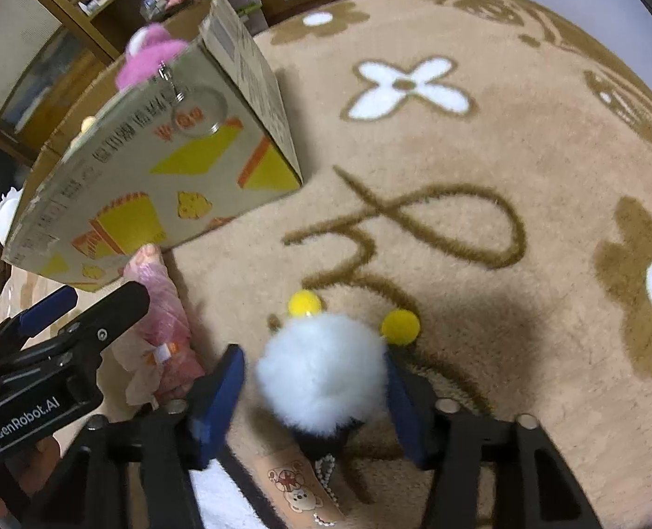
How far back from the lens is point [189, 149]? A rough figure will do.

0.12m

What's the distance to point [180, 102] from the camera position? A rough figure will do.

0.09m

what is distance of point [302, 65] to the camera
A rough figure will do.

0.22m

Estimate how far from the lens point [192, 328] is. A rough figure will do.

0.17m

